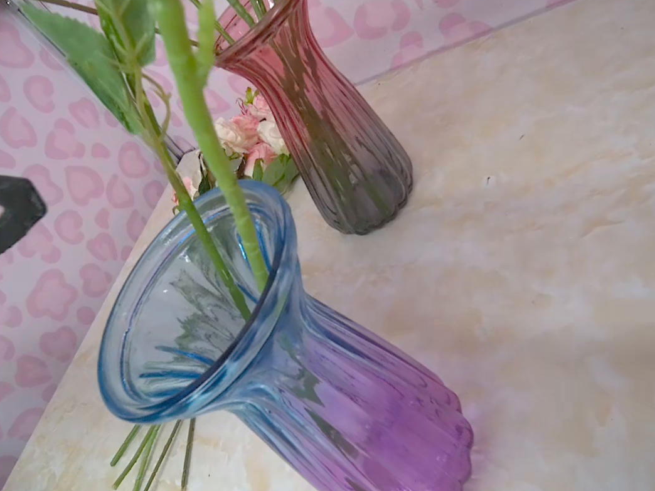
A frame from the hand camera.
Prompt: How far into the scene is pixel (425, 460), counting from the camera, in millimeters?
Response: 222 millimeters

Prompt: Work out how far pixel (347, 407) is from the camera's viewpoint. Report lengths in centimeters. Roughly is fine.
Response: 19 centimeters

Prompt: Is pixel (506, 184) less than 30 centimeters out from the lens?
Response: no

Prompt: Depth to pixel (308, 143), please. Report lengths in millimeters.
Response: 388 millimeters

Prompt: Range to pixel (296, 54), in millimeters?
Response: 343 millimeters

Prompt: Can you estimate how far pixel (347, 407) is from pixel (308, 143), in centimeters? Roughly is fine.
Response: 25 centimeters

